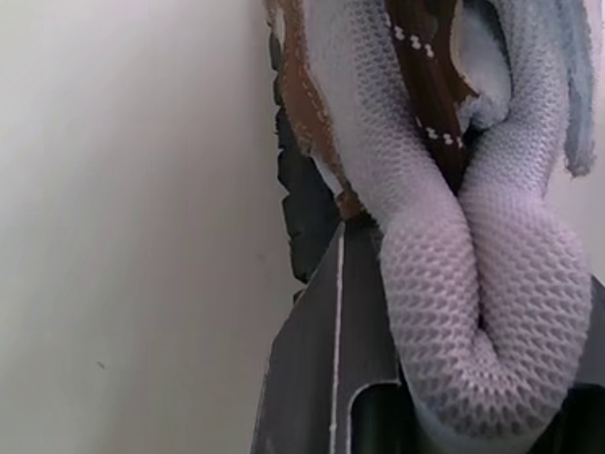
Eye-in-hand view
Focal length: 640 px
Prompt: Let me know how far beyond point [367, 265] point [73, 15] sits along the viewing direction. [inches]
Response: roughly 3.1 in

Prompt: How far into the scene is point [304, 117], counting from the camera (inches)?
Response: roughly 3.7 in

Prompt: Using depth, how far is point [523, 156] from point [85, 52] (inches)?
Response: roughly 4.5 in

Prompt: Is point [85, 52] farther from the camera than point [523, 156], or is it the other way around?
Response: point [85, 52]

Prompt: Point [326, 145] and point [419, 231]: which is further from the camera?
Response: point [326, 145]

